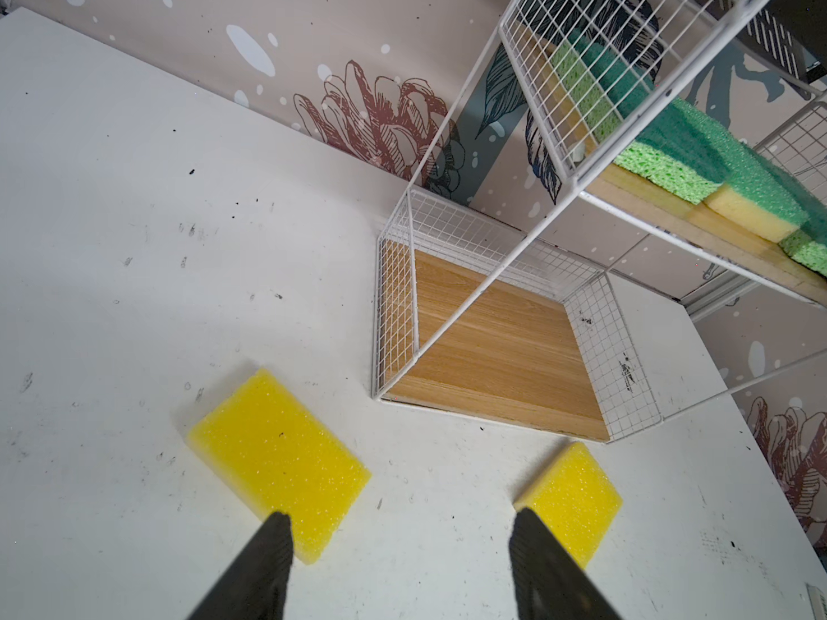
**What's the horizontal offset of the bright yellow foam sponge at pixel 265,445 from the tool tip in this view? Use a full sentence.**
Relative to the jaws, the side-to-side position of the bright yellow foam sponge at pixel 265,445 is 92 mm to the left.

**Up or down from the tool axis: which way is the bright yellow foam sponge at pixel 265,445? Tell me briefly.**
Move down.

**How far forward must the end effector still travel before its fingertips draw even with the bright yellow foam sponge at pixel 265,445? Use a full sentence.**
The forward distance from the fingertips along the gripper's pointing direction to the bright yellow foam sponge at pixel 265,445 is 137 mm.

